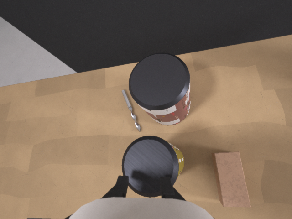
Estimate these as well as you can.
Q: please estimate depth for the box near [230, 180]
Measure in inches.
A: 8.3 in.
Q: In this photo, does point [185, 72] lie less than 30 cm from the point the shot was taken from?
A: Yes.
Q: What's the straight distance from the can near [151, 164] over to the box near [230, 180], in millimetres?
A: Around 131 mm.
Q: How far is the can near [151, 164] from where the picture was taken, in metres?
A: Maybe 0.144 m.
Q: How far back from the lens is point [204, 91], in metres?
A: 0.283 m from the camera.
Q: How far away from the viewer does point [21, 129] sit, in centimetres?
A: It's 36.6 cm away.
